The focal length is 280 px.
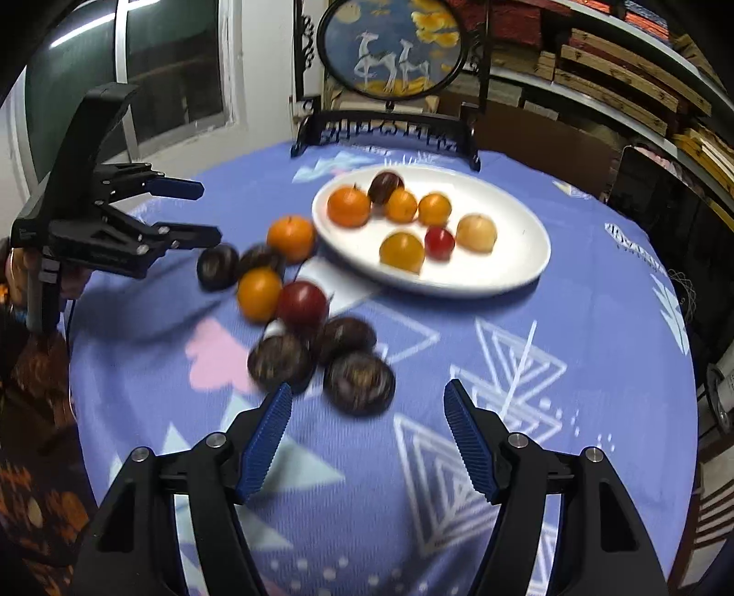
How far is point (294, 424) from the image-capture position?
154 millimetres

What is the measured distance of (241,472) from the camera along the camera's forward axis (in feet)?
0.21

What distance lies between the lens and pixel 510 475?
6.4 cm

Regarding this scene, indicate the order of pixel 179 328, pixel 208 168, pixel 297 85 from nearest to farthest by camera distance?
pixel 179 328
pixel 297 85
pixel 208 168

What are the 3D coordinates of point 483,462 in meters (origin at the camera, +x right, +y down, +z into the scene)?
(0.034, 0.045, 0.071)

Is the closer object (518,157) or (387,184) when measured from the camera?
(387,184)

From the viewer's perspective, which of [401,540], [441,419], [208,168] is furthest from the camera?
[208,168]

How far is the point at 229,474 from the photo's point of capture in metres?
0.06

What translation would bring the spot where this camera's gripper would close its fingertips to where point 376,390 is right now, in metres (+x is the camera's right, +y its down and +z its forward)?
(0.003, 0.007, 0.023)

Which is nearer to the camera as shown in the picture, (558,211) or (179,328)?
(179,328)

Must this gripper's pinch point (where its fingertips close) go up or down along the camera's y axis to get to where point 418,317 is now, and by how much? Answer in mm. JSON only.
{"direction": "up", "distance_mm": 33}

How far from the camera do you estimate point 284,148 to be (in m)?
0.56

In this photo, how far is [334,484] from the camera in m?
0.13

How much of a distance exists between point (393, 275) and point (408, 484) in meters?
0.14

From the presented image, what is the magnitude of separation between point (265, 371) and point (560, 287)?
0.925ft

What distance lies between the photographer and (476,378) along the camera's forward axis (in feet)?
0.59

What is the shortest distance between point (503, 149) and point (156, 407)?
1366 mm

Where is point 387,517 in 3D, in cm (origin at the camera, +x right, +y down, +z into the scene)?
(0.9, 10.6, 11.8)

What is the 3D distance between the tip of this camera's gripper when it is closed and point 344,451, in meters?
0.05

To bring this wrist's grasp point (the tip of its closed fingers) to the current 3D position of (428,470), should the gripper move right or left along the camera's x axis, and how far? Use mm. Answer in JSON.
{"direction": "right", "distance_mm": 32}

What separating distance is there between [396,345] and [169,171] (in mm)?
1401

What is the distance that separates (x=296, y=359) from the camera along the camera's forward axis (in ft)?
0.53

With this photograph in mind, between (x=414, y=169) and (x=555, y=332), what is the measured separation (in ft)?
0.93

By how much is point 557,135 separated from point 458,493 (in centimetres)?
128.2

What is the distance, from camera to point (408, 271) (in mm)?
225

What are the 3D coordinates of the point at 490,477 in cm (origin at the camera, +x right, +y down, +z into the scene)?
(3.4, 4.7, 6.5)
